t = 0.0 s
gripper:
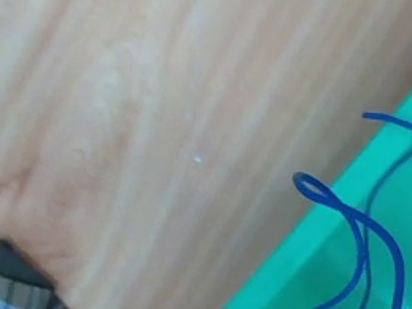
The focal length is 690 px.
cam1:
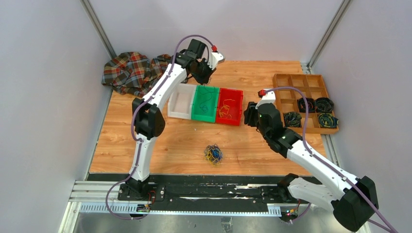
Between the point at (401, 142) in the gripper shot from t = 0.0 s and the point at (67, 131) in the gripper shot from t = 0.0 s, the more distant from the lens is the point at (67, 131) in the gripper shot from t = 0.0 s.
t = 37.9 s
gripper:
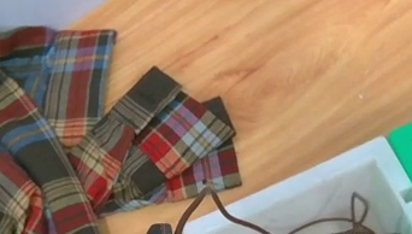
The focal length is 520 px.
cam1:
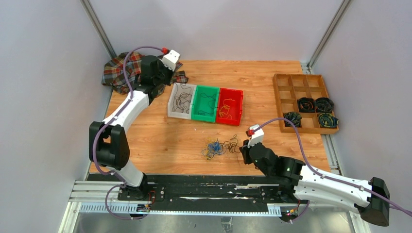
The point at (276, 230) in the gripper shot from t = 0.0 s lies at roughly 31.0 cm from the camera.
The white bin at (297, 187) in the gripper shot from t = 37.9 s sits 28.1 cm from the camera.
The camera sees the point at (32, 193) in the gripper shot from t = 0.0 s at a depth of 34.8 cm.
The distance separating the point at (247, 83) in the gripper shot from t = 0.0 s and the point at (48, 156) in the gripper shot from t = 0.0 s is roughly 9.9 cm.
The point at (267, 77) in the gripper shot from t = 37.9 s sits 40.0 cm from the camera.
